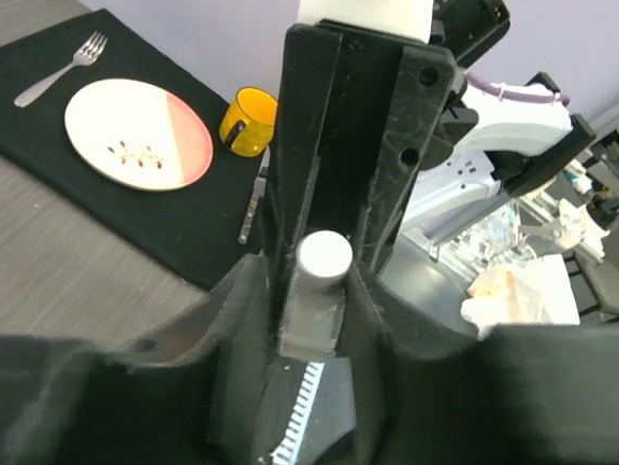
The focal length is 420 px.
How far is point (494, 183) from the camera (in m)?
0.499
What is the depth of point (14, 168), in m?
0.505
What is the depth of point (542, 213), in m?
1.268
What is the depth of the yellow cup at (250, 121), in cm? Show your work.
Actual span ~ 11.3 cm
Opposite edges: (235, 153), (265, 92)
Apparent span = sqrt((265 - 235)**2 + (153 - 92)**2) = 68 px
Depth = focal length * actual span / apparent span = 420 * 11.3 / 68 = 69.8 cm
